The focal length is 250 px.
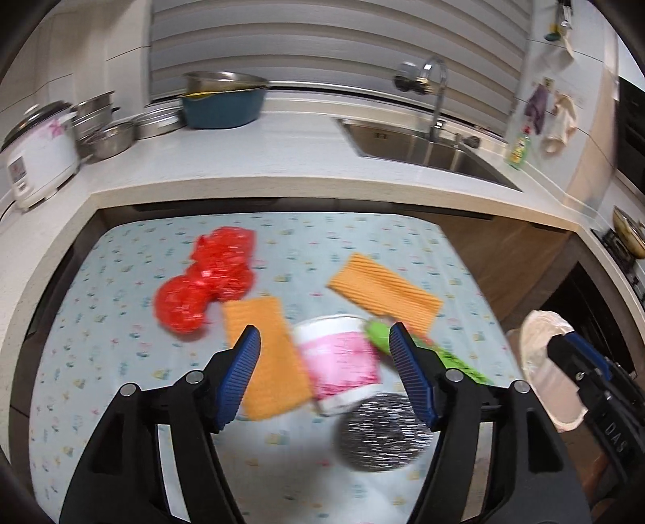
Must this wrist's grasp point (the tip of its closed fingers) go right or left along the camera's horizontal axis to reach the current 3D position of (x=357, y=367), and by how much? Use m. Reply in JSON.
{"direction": "right", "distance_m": 0.031}

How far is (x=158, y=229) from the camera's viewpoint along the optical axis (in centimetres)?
36.8

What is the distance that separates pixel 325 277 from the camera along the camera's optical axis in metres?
0.33

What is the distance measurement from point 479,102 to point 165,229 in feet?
4.28

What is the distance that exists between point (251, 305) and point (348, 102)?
0.85 metres

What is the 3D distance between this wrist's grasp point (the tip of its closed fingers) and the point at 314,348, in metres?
0.09

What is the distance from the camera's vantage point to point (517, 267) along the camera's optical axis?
2.306ft

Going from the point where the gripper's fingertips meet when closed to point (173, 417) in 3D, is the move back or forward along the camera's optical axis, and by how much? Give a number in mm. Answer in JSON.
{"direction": "back", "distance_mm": 79}

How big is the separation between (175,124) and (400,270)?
0.73 m

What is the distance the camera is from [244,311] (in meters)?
0.26

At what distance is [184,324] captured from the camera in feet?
0.69

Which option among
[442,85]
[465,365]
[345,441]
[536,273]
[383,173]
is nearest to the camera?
[345,441]

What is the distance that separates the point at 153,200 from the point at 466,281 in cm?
55.3

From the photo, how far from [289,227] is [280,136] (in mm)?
297

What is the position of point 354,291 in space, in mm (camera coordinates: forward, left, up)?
(299, -38, -36)

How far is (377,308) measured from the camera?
28.7cm

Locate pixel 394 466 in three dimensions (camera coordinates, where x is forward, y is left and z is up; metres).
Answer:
(0.140, -0.056, -0.161)

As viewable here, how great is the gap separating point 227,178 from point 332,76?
0.70 meters

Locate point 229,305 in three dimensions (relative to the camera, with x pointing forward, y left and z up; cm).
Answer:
(25.8, 10.3, -4.8)

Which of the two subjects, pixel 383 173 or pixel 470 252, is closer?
pixel 383 173

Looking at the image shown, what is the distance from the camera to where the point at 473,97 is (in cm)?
80.1

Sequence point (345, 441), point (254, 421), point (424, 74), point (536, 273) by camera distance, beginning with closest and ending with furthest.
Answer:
point (345, 441)
point (254, 421)
point (424, 74)
point (536, 273)

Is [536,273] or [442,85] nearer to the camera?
[442,85]

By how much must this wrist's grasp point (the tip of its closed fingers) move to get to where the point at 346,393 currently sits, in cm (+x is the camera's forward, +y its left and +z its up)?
(5.8, -2.0, -7.7)

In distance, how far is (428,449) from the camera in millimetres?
173

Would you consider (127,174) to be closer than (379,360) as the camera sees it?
No

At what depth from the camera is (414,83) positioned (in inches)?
20.93
